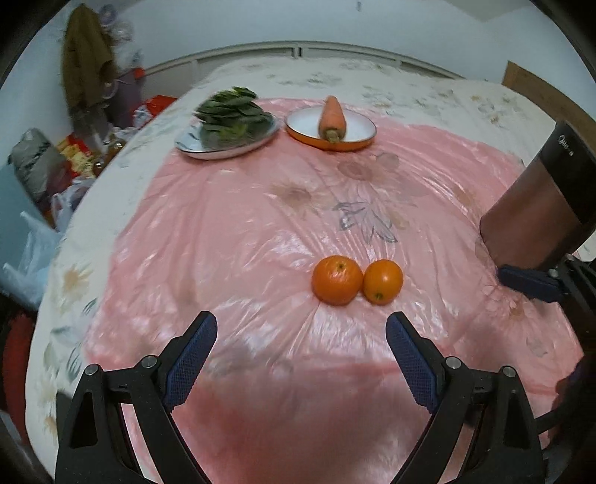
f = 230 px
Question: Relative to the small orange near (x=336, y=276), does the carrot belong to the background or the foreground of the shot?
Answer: The background.

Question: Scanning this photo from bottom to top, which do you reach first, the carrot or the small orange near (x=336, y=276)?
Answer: The small orange.

